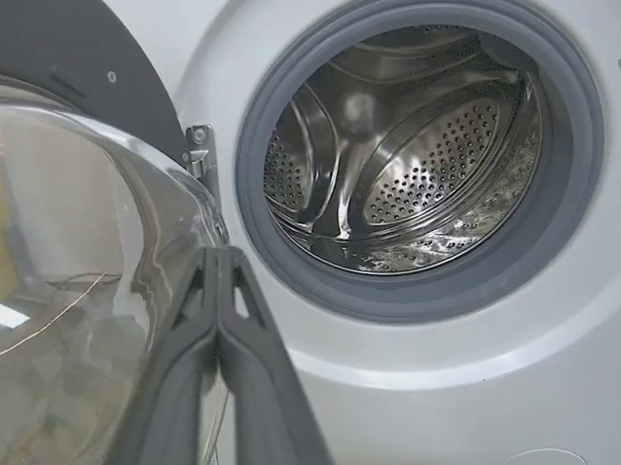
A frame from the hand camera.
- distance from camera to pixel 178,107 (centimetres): 40.9
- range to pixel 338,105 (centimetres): 78.6
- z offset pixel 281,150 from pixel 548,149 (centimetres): 33.9
